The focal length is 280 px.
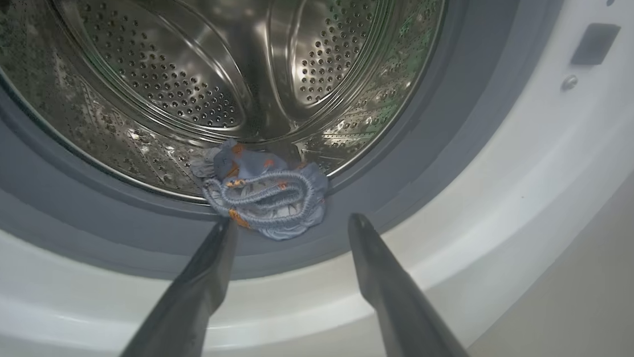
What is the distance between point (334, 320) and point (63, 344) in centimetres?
20.3

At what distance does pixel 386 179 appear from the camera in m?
0.214

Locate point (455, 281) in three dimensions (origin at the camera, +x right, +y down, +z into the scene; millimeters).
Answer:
(112, 85, 237)

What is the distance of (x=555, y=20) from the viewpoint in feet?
0.404

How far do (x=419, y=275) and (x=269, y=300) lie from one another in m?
0.121

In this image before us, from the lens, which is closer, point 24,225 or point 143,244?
point 24,225

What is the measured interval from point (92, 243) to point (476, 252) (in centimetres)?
26.5

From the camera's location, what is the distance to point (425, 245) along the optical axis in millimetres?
215

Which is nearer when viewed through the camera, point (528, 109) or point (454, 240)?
point (528, 109)

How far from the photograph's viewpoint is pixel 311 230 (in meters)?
0.212

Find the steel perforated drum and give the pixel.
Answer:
[187,76]

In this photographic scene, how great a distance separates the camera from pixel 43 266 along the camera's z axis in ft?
0.481

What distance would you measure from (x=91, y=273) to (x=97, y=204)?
48 millimetres

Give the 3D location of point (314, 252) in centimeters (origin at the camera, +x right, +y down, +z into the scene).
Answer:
(-0.2, 5.4, 20.7)

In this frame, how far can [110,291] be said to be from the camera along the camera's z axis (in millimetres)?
175

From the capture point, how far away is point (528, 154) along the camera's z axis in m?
0.175

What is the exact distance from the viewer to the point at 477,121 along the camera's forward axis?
0.159 meters

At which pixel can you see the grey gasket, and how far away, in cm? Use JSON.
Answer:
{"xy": [21, 201], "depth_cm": 13.6}
